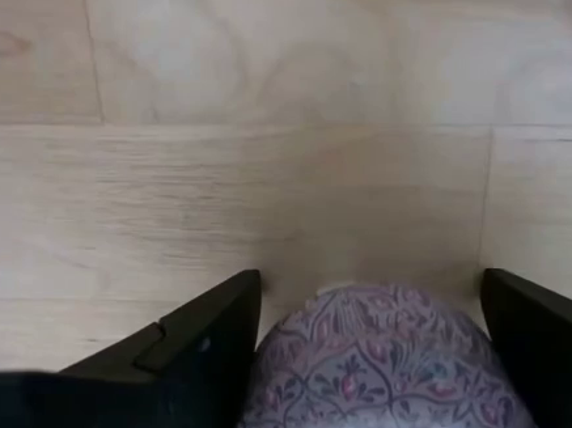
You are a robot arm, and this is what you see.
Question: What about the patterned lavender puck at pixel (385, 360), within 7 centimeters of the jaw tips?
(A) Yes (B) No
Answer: A

